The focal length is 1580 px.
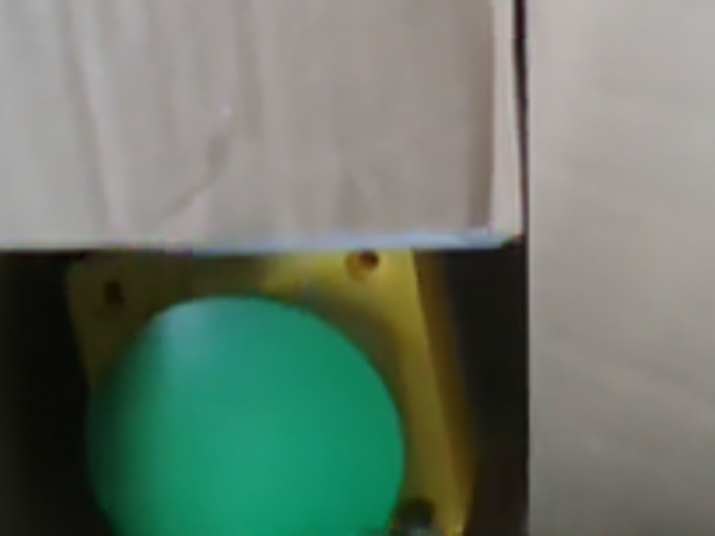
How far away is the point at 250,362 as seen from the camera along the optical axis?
282mm

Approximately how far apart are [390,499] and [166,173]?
0.307 feet

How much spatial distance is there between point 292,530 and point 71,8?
0.115 m

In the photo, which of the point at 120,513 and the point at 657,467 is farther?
the point at 120,513

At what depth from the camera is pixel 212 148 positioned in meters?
0.217

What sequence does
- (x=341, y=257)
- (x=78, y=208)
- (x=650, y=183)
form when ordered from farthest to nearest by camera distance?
(x=341, y=257), (x=78, y=208), (x=650, y=183)

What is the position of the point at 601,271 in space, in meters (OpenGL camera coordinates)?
(0.032, 0.000, -0.206)

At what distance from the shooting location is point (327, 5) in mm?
206

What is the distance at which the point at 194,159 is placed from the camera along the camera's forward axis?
0.218 meters

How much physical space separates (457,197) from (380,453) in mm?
82

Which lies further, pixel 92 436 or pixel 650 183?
pixel 92 436

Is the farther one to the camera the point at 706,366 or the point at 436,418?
the point at 436,418

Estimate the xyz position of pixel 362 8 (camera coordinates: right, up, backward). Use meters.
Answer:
(0.001, 0.034, -0.206)

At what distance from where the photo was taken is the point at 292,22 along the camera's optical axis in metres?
0.208

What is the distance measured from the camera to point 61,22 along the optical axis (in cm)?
21.2

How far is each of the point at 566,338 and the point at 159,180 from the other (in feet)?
0.197

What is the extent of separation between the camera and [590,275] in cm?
20.8

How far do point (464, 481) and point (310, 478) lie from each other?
0.142 feet

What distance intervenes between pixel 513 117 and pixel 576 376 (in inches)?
1.43

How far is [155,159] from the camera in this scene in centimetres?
21.8

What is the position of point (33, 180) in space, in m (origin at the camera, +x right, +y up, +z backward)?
(-0.045, 0.012, -0.223)

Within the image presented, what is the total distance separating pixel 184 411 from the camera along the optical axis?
28.6cm

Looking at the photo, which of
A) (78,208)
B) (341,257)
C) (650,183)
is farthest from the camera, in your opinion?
(341,257)
